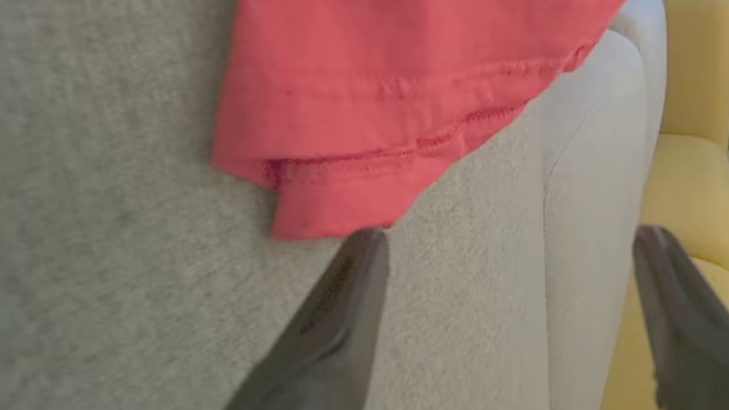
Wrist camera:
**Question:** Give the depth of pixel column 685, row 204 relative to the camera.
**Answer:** It's 186.3 cm away.

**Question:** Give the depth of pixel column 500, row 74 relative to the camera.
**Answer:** It's 18.8 cm away.

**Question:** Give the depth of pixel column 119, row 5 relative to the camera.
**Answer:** It's 11.5 cm away.

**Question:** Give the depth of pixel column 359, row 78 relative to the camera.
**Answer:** It's 13.9 cm away.

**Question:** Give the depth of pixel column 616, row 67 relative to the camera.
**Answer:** It's 112.0 cm away.

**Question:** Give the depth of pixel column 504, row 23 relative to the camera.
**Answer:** It's 17.7 cm away.

